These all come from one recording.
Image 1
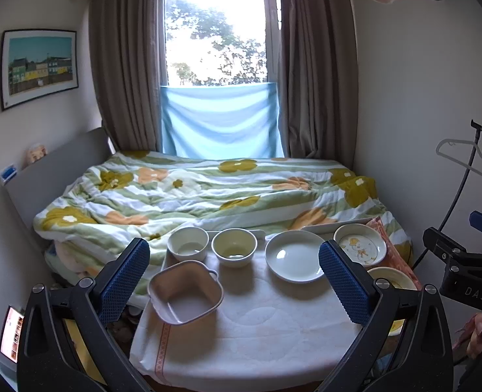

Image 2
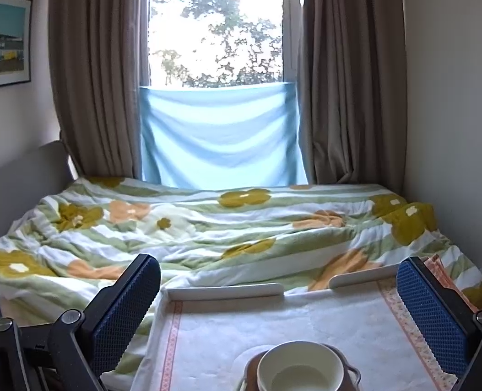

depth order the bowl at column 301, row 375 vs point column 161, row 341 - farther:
Point column 161, row 341
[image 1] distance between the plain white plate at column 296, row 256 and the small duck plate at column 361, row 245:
211 mm
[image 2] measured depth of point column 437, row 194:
1152 mm
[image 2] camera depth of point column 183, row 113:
1640 mm
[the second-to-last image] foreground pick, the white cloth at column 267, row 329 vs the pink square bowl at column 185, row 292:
The white cloth
